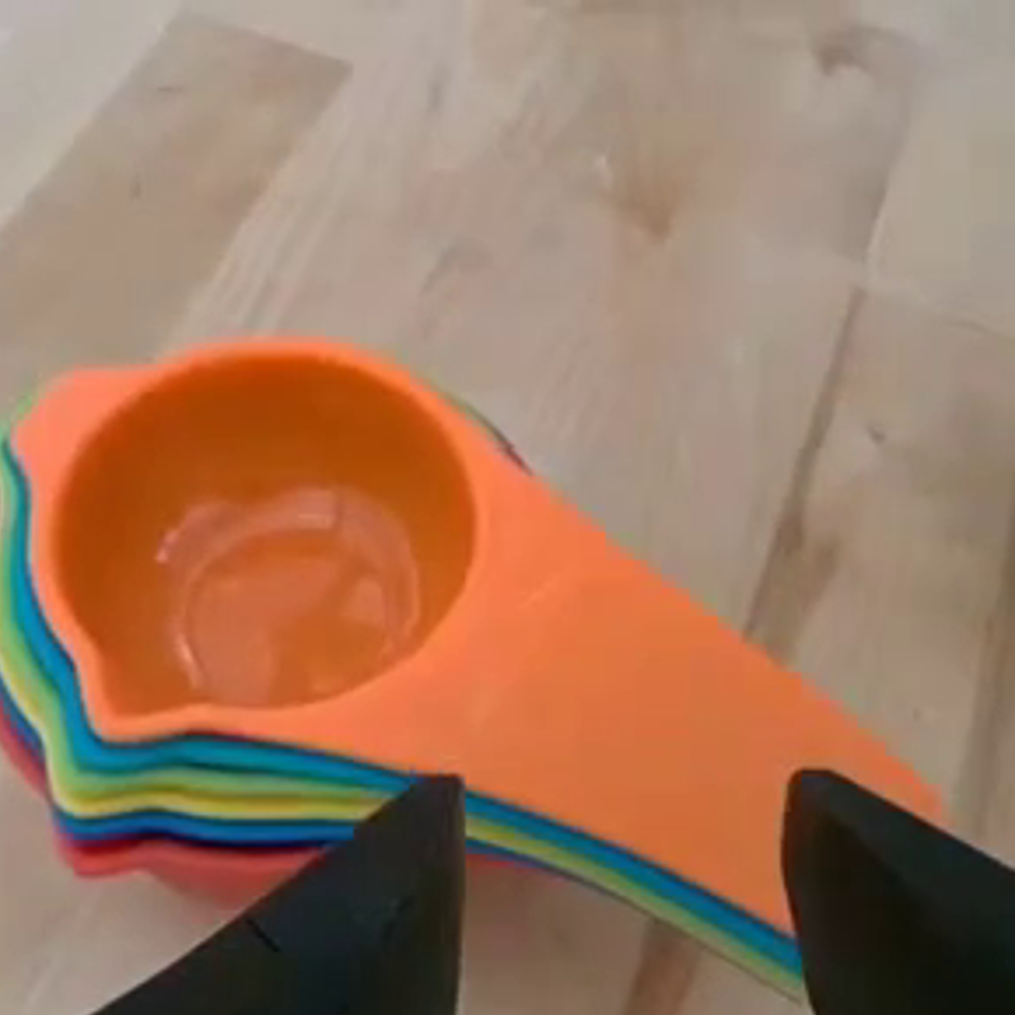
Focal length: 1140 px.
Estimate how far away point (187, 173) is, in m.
0.268
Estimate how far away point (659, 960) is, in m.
0.196
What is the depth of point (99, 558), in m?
0.152
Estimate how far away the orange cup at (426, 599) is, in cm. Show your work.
Actual size ≈ 11.2 cm
Edge pixels: (33, 490), (846, 716)
Size in pixels = √((846 - 33)² + (716 - 490)²) = 844 px
Depth = focal length × actual size / size in pixels = 1140 × 11.2 / 844 = 15.1 cm
